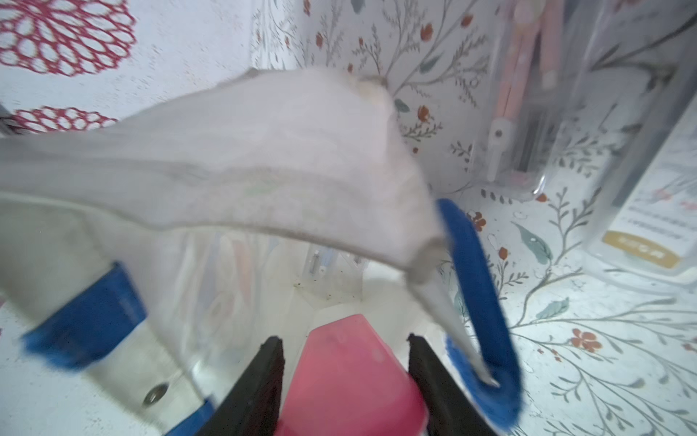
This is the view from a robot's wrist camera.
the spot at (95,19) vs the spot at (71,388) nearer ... the spot at (95,19)
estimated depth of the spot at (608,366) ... 0.156 metres
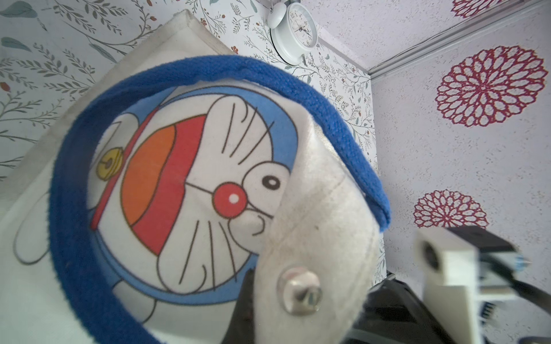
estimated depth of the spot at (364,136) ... 0.671 metres
